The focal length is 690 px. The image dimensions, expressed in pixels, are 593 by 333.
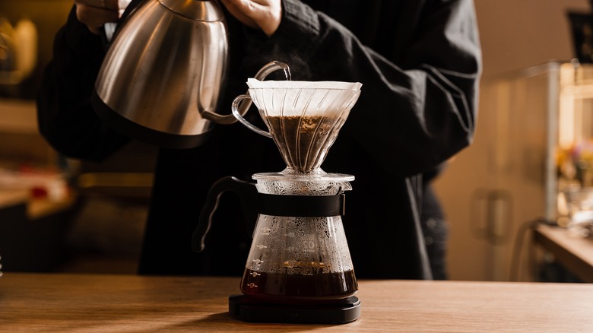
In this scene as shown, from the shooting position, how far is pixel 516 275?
10.6 feet

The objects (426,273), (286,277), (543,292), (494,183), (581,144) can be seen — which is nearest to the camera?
(286,277)

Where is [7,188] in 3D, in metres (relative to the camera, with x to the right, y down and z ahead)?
(-1.33, 0.10, 3.17)

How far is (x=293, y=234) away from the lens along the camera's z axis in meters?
0.81

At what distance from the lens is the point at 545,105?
103 inches

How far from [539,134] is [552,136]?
0.16 meters

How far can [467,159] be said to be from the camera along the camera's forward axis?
365cm

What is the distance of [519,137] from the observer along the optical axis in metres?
3.09

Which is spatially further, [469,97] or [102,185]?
[102,185]

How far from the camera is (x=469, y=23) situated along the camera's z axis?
4.01ft

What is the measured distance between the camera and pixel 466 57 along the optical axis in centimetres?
116

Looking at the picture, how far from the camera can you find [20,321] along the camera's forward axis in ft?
2.62

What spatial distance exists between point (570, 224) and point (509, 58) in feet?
5.30

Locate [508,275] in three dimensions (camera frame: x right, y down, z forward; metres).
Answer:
(1.04, 0.54, 3.38)

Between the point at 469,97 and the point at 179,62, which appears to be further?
the point at 469,97

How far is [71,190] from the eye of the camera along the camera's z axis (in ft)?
12.4

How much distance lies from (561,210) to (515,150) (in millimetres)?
800

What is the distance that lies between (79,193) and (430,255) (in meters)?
2.75

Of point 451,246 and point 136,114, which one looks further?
point 451,246

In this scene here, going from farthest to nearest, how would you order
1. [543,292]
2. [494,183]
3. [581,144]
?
[494,183] > [581,144] > [543,292]

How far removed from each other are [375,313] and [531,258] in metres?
2.03

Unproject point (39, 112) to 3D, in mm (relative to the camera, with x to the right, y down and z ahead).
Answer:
(-469, -99, 1254)

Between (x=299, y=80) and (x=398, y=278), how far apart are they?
17.1 inches
